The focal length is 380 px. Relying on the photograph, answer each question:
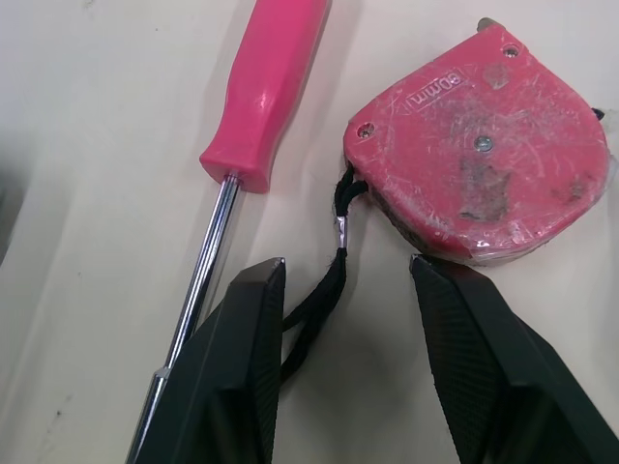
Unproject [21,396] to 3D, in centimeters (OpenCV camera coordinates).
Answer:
(-8.4, 4.8, 10.8)

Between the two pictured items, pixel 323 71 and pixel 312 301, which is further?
pixel 323 71

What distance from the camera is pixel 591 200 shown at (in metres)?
0.086

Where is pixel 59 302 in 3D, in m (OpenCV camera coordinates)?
(-0.078, 0.022, 0.116)

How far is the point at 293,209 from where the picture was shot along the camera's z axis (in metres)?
0.117

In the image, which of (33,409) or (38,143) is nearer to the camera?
(33,409)

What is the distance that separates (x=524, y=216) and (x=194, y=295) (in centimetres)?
8.7

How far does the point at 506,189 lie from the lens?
89 millimetres

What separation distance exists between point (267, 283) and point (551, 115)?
81mm

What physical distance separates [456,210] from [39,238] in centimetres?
12.8

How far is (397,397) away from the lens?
94 millimetres

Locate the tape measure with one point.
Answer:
(485, 185)

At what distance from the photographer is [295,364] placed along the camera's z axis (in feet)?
0.330

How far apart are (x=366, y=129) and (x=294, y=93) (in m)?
0.030

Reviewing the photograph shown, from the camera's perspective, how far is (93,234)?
122 millimetres

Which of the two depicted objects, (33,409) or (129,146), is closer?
(33,409)

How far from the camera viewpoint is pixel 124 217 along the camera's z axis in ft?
0.405

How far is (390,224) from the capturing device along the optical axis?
0.110 meters
